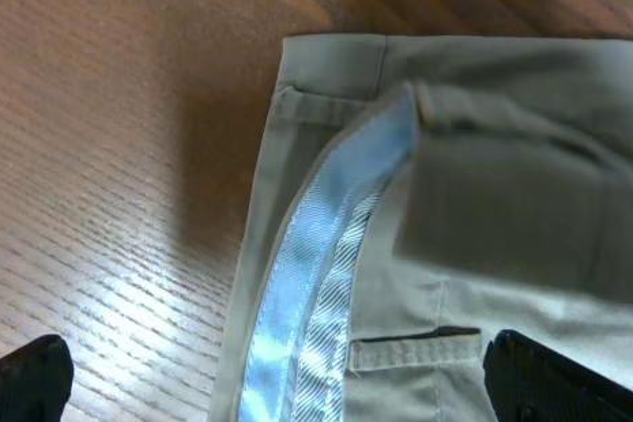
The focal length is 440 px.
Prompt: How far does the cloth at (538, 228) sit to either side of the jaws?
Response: Just about 10.5 cm right.

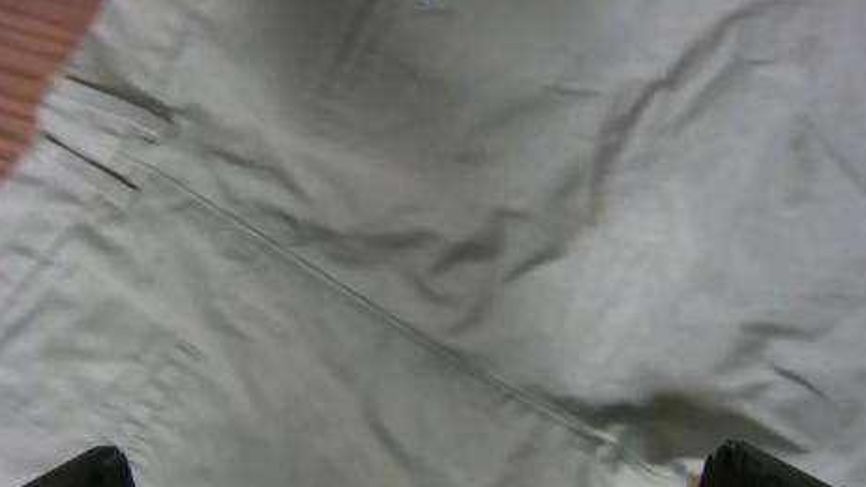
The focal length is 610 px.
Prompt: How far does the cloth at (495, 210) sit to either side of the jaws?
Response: Just about 4.0 cm right.

